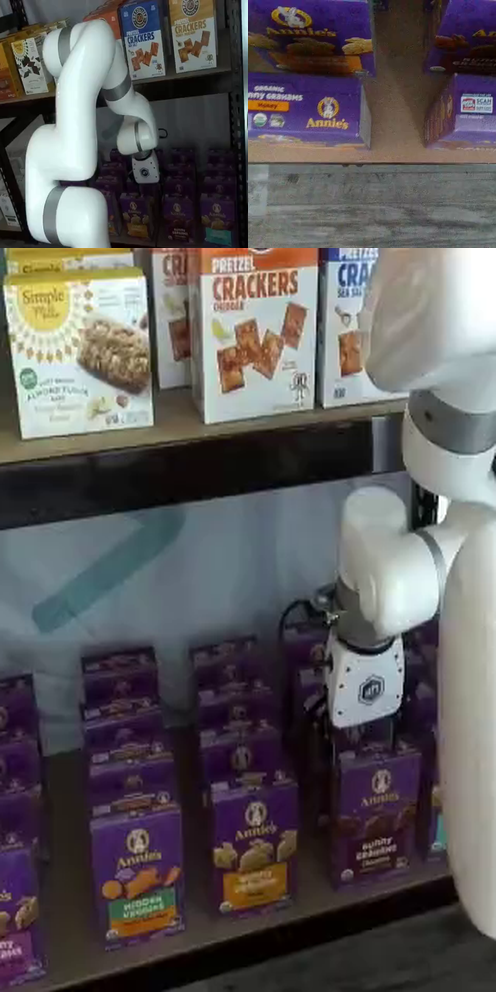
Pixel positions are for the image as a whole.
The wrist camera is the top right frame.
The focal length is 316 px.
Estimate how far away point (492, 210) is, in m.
0.51
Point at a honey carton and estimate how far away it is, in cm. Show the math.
Pixel: (296, 105)
Opposite edges: (292, 136), (296, 74)
Size in the image = √((296 − 292)² + (136 − 74)²) = 62 px
Real size ≈ 4.8 cm
Depth = focal length × real size / size in the image = 316 × 4.8 / 62 = 24.5 cm
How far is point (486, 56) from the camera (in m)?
0.38
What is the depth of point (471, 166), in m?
0.52
